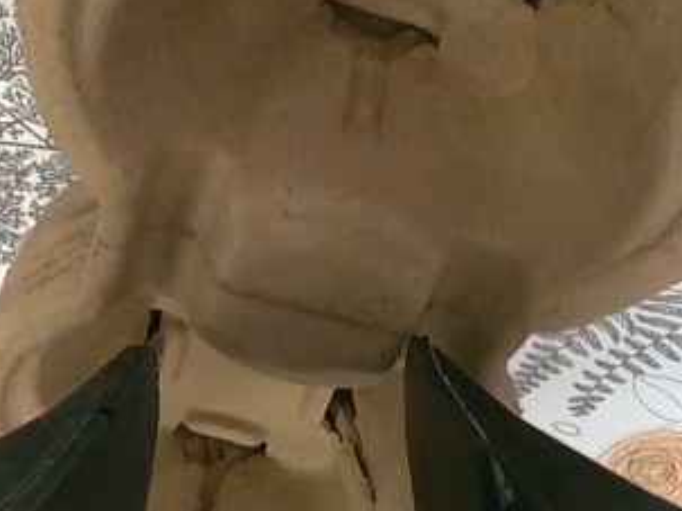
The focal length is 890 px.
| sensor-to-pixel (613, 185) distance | 14 cm |
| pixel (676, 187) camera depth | 13 cm |
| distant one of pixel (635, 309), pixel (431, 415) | pixel (635, 309) |
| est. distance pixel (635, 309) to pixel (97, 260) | 16 cm |
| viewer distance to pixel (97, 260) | 14 cm |
